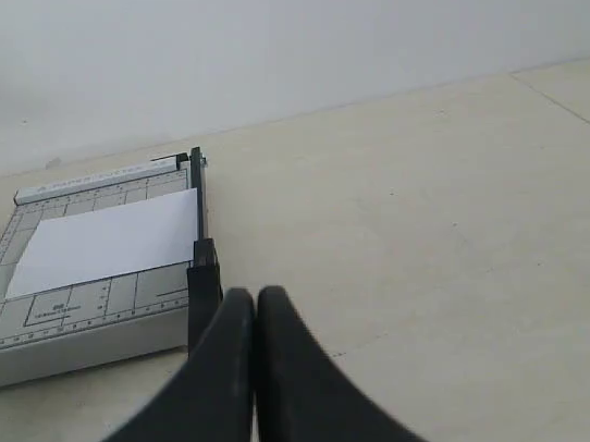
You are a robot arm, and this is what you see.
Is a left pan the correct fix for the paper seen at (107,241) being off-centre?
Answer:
yes
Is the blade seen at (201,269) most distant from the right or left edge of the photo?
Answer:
right
